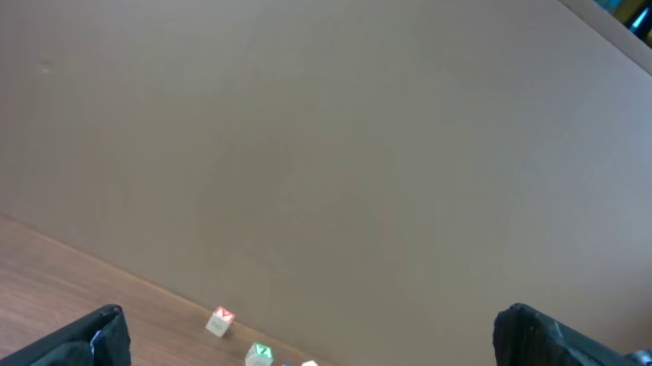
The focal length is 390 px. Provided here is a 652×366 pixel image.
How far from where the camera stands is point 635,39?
2.159 feet

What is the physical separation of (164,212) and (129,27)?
0.941 feet

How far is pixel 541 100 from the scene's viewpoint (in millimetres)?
666

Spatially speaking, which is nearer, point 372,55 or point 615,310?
point 372,55

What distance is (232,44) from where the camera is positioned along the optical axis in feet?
1.94

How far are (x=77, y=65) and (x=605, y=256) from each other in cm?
97.6

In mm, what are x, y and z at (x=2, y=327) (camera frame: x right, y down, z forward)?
(-359, 160, 416)

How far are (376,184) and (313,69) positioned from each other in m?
0.22

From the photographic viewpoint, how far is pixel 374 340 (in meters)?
0.72

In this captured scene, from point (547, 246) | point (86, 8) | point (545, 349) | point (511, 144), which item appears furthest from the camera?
point (547, 246)

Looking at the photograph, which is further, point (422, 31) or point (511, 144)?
point (511, 144)

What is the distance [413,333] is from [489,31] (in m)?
0.55

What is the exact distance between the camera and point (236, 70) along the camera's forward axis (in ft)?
1.97

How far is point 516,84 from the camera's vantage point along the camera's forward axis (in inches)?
25.81

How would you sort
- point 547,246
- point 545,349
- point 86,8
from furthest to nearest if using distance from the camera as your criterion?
point 547,246
point 86,8
point 545,349

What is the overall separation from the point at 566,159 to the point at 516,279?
0.24 meters

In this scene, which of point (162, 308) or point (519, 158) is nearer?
point (162, 308)

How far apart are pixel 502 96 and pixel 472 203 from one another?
0.621 feet

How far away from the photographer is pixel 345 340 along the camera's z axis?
710mm

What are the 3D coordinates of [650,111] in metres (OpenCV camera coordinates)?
(0.577, -0.128, 0.692)

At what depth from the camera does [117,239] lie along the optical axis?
627 millimetres

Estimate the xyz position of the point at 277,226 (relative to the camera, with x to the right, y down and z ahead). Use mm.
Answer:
(-82, 74, 655)

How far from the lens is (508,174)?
68.5 cm
